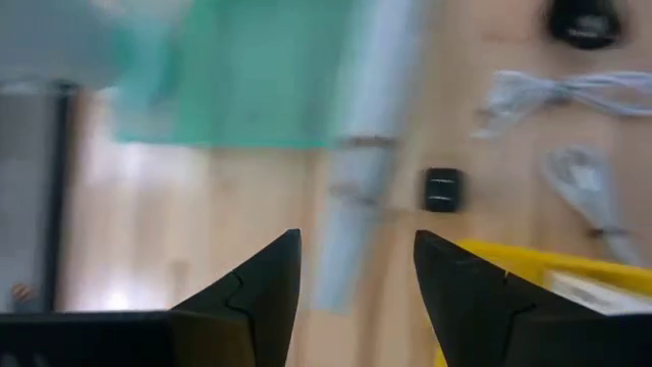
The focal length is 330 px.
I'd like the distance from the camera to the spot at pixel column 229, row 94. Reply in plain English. The spot at pixel column 229, row 94 is at a depth of 35.6 cm.
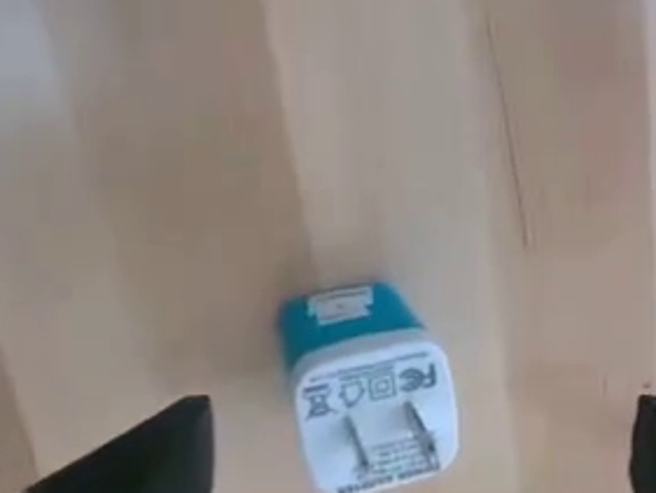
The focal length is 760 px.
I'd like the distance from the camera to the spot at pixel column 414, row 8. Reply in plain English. The spot at pixel column 414, row 8 is at a depth of 17.6 cm.
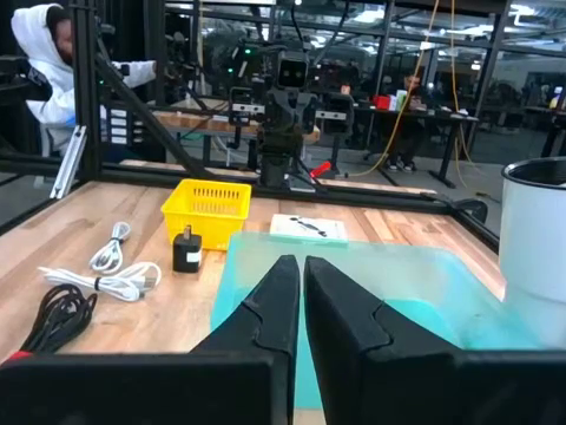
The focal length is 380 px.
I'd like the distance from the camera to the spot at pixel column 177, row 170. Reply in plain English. The spot at pixel column 177, row 170 is at a depth of 81.0 cm.
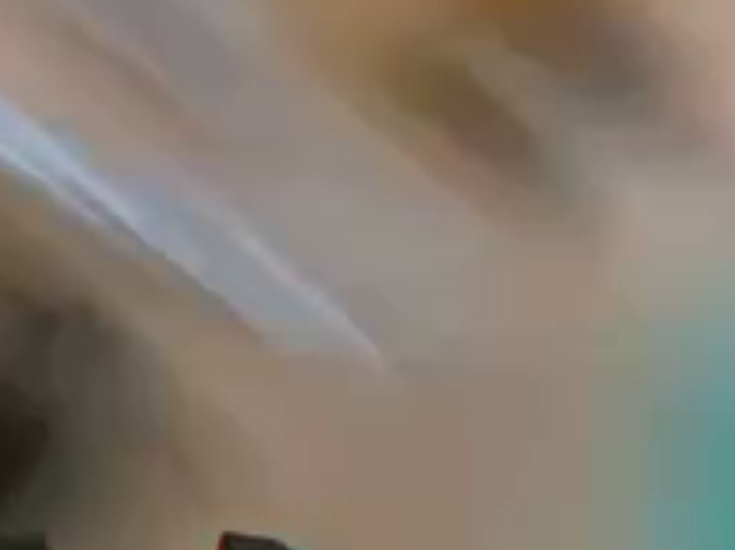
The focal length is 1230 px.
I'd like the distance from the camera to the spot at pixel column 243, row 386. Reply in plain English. The spot at pixel column 243, row 386 is at a depth of 25.8 cm.
